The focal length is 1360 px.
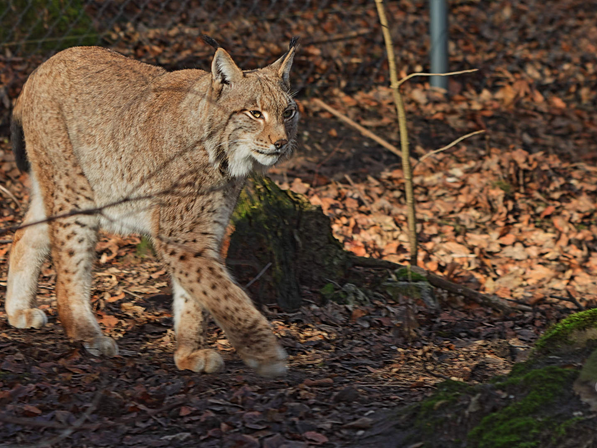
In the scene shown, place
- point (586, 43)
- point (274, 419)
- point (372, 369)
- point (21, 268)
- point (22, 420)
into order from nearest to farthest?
point (22, 420) < point (274, 419) < point (372, 369) < point (21, 268) < point (586, 43)

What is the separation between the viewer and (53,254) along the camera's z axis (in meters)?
8.13

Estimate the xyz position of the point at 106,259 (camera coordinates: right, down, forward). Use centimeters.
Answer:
(-140, 26, 995)

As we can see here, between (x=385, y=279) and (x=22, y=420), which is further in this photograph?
(x=385, y=279)

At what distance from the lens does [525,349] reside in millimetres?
7934

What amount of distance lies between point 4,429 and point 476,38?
14.1m

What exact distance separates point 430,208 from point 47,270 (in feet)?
12.9

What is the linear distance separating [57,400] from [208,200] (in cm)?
177

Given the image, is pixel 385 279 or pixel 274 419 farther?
pixel 385 279

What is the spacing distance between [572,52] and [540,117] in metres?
3.16

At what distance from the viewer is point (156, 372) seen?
680cm

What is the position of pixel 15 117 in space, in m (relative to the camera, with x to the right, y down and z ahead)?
(-1.85, -0.70, 8.94)

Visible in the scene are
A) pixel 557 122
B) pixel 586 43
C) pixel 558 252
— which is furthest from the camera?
pixel 586 43

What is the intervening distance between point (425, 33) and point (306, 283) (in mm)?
9623

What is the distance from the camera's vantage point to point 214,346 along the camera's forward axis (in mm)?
7933

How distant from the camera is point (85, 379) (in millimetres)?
6275

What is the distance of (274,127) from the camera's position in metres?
7.31

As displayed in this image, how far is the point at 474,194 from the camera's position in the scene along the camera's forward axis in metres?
12.5

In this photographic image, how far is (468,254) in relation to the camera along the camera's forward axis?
36.7 feet

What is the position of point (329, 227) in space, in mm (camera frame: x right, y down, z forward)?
(216, 25, 9522)

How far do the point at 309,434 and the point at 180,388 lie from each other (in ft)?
3.73

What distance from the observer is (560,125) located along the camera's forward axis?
50.5 ft

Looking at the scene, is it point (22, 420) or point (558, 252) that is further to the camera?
point (558, 252)
